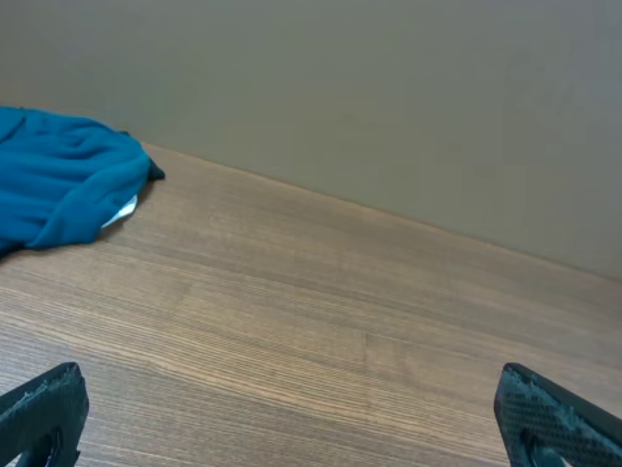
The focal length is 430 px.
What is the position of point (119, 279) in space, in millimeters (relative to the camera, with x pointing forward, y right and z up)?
(350, -161, -38)

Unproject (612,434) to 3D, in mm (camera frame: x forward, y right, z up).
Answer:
(65, 45, -30)

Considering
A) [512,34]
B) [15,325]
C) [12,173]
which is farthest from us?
[512,34]

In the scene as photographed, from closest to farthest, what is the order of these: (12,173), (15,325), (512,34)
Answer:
1. (15,325)
2. (12,173)
3. (512,34)

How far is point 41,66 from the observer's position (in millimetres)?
556

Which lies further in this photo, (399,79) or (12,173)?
(399,79)

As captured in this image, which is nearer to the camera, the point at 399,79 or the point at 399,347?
the point at 399,347

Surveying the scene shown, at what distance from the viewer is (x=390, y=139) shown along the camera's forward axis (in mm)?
583

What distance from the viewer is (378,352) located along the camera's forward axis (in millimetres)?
371

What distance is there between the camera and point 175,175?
54.1cm

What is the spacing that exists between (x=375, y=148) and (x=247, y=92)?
19.0 centimetres

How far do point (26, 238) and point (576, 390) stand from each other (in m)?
0.512

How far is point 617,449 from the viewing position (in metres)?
0.063

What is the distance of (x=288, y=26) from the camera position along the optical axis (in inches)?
20.32

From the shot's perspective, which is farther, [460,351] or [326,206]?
[326,206]

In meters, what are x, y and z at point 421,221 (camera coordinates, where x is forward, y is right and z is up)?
(0.647, 0.166, 0.018)

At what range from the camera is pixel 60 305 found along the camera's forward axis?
30.8 cm

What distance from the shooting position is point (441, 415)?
1.086 ft

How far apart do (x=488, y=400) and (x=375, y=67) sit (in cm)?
39.7

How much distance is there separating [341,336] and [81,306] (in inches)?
8.37

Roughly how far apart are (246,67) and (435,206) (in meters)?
0.331

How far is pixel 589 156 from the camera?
1.906 ft

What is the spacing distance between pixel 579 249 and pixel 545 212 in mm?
92
